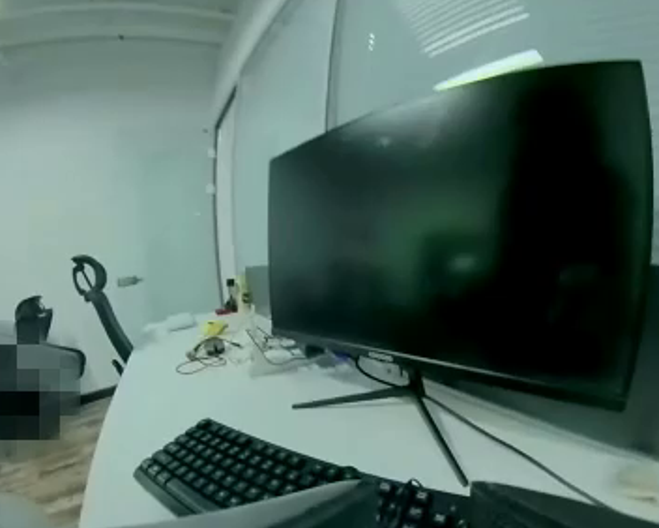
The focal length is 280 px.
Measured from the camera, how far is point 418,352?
0.335 metres

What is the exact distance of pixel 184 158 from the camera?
2.871 m

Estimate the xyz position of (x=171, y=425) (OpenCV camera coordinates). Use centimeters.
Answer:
(-30.4, 26.7, 45.9)

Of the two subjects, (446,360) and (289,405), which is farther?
(289,405)

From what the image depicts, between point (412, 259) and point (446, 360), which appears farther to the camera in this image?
point (412, 259)

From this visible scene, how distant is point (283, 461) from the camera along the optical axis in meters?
0.277

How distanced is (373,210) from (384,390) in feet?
0.968

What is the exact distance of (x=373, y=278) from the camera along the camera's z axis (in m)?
0.398

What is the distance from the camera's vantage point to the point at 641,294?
0.152 m

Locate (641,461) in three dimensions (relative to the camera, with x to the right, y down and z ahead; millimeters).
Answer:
(359, 219, 145)

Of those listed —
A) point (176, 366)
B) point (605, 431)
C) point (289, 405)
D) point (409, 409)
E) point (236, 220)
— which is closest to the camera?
point (605, 431)

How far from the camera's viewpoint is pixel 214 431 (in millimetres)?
350

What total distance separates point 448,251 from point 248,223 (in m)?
1.564

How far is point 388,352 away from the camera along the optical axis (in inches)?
14.65

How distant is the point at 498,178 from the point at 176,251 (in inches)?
120.93

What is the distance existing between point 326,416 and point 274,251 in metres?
0.336

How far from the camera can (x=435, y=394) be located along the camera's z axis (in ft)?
1.423

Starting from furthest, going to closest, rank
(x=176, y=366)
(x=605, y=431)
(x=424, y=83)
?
1. (x=176, y=366)
2. (x=424, y=83)
3. (x=605, y=431)

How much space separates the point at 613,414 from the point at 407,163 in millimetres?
422

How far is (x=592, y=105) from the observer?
0.643 feet

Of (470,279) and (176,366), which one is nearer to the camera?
(470,279)

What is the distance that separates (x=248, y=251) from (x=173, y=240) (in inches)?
59.44

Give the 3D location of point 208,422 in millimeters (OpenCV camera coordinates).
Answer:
(-186, 213, 374)
